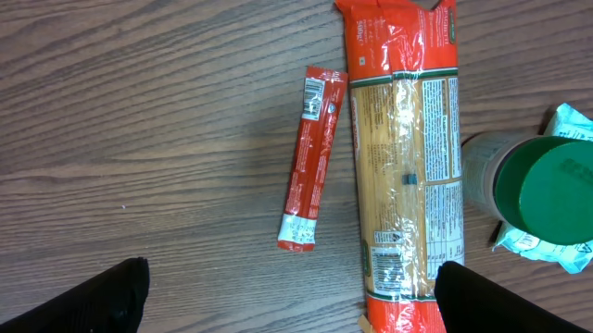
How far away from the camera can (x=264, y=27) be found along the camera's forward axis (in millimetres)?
241

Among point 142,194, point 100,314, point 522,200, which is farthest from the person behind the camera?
point 142,194

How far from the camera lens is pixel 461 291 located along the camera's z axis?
0.266 ft

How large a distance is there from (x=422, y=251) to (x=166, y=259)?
0.732ft

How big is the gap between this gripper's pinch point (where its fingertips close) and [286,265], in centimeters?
19.1

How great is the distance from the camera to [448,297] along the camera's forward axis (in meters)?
0.087

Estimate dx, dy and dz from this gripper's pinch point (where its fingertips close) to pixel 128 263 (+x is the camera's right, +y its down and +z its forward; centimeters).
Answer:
(-4.8, -0.6, -0.8)

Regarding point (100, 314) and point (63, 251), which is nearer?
point (100, 314)

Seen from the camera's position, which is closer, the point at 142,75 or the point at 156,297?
the point at 142,75

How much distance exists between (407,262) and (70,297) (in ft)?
0.757

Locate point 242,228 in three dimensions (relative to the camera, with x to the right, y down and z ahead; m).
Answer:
(-0.046, 0.057, 0.271)

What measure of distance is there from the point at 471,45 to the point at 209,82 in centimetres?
21.7

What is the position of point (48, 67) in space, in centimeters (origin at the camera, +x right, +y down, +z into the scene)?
(-20.3, -8.2, 24.6)

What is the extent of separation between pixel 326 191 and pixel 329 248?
5.4 centimetres

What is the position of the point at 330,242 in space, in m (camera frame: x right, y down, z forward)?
(0.033, 0.071, 0.274)

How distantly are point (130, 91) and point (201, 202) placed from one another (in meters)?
0.111

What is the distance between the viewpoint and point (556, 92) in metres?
0.251

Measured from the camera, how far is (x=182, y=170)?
26.1 cm

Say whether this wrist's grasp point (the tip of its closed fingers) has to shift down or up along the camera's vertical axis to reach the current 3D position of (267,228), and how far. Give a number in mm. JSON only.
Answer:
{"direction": "down", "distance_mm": 22}

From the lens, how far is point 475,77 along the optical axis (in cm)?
24.9

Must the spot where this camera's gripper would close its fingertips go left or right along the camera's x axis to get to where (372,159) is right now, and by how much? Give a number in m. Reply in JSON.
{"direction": "right", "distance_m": 0.061}

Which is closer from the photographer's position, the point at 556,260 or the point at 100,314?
the point at 100,314

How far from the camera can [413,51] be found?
0.206 metres

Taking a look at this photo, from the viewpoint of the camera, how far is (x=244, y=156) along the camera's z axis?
25.9cm

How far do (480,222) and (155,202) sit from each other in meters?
0.292

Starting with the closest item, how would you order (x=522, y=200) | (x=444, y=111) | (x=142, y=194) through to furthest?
(x=522, y=200), (x=444, y=111), (x=142, y=194)

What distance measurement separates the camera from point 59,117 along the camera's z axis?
0.253 metres
